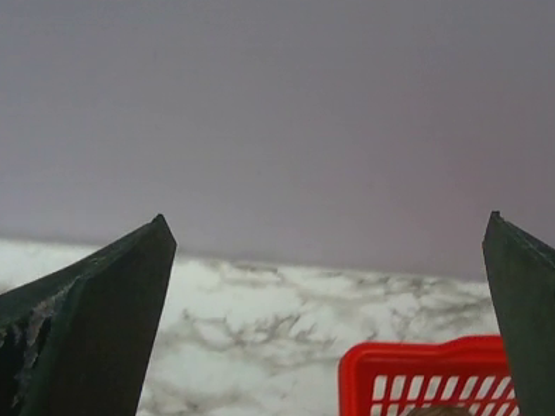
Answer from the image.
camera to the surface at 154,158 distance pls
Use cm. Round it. approximately 67 cm
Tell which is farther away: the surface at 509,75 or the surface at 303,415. the surface at 303,415
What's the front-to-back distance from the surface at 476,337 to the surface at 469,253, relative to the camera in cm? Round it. approximately 29 cm
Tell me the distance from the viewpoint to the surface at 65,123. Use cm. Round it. approximately 65 cm
